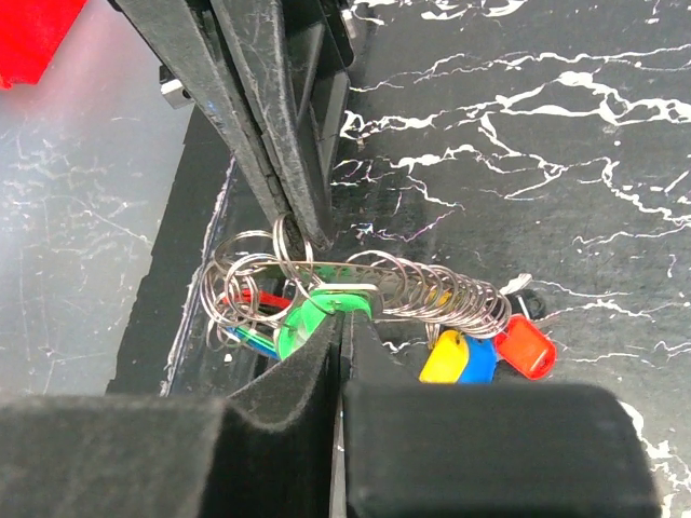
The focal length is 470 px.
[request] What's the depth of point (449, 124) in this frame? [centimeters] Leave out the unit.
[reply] 32.8
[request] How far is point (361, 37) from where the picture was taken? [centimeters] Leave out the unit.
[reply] 39.3
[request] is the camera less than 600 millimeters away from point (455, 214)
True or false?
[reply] true
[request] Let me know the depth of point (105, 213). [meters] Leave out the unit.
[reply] 0.422
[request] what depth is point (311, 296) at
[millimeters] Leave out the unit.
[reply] 141
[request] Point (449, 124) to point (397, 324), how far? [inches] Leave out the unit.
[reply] 5.8
